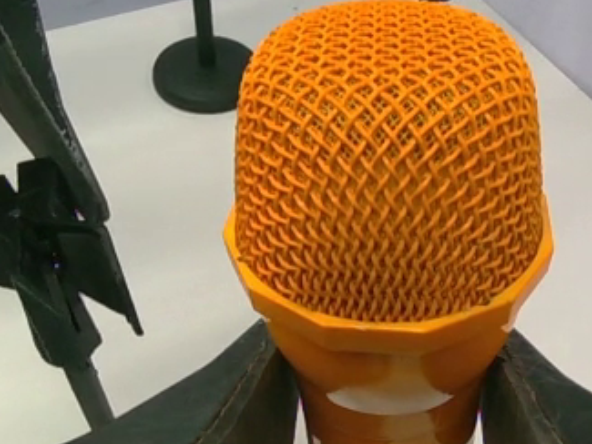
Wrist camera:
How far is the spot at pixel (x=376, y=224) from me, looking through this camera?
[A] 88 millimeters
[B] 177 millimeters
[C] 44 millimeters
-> A
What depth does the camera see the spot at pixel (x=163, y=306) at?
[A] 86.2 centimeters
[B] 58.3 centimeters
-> B
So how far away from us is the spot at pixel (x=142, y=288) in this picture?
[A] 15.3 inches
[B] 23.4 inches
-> B
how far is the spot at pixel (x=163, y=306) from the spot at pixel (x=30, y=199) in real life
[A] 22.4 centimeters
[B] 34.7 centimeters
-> B
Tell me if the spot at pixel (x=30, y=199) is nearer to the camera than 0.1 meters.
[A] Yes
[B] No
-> B
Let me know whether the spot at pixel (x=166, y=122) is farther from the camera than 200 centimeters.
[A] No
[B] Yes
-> A
